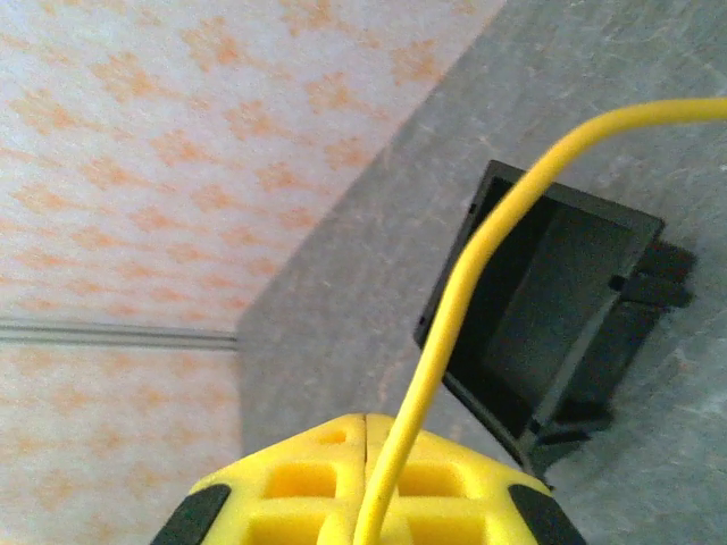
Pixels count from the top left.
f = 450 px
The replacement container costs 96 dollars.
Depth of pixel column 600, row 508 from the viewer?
Around 283mm.
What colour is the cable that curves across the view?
Yellow
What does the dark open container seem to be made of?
Plastic
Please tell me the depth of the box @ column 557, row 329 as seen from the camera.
It's 321mm away.
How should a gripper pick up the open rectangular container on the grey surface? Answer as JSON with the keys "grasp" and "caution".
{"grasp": "pinch one of the side walls near its middle", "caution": "keep the cable clear and avoid pulling on the small protruding tabs"}
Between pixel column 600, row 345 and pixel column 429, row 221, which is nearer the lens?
Pixel column 600, row 345, by the look of it.
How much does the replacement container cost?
96 dollars
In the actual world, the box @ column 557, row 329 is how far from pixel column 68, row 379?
Around 828mm.
